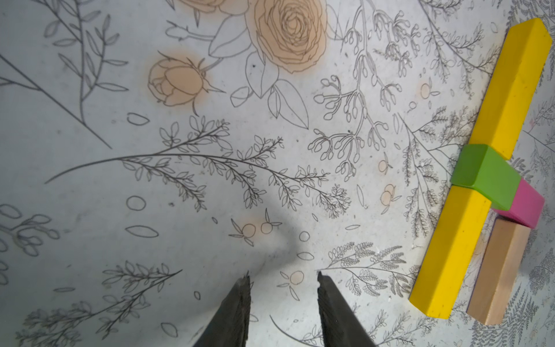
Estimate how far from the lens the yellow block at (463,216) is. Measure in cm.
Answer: That's 13.7 cm.
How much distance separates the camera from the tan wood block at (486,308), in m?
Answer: It's 0.175 m away.
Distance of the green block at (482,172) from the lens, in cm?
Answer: Depth: 13.6 cm.
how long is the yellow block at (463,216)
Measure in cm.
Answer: Somewhere around 8.9 cm.
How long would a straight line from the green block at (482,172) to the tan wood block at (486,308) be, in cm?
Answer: My estimate is 12.9 cm.
